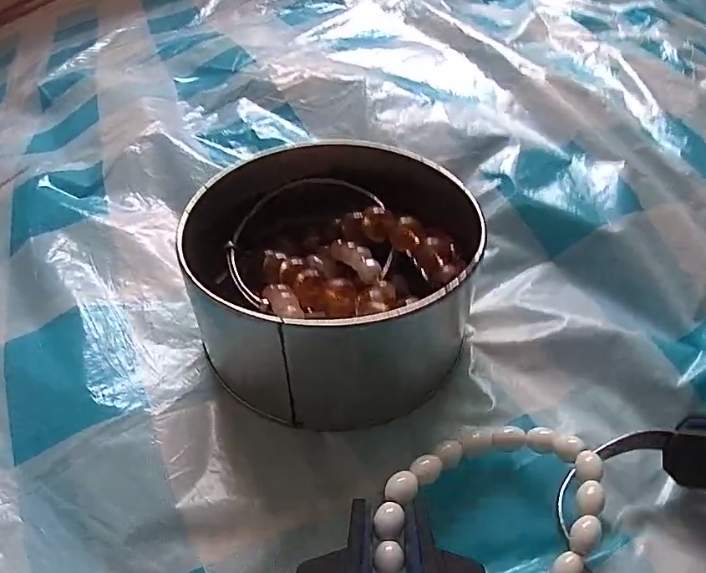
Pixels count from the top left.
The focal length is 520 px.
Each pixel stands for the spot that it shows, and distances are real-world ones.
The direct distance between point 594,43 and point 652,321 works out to 26.9cm.
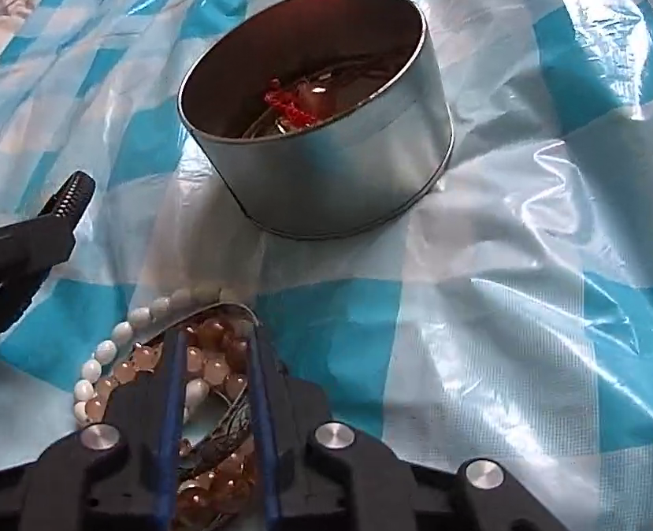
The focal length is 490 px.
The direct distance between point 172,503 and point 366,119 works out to 11.1cm.
